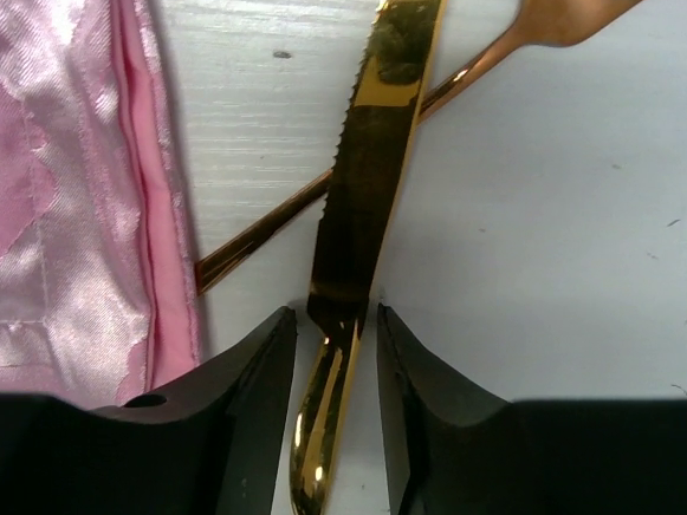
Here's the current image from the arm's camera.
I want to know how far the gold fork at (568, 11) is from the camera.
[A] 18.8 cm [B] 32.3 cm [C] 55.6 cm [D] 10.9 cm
[D]
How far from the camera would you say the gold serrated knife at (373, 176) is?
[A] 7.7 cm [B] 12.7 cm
[B]
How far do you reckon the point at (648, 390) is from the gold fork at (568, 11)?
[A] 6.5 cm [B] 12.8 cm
[B]
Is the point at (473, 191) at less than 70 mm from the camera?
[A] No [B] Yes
[A]
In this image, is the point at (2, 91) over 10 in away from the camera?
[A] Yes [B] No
[B]
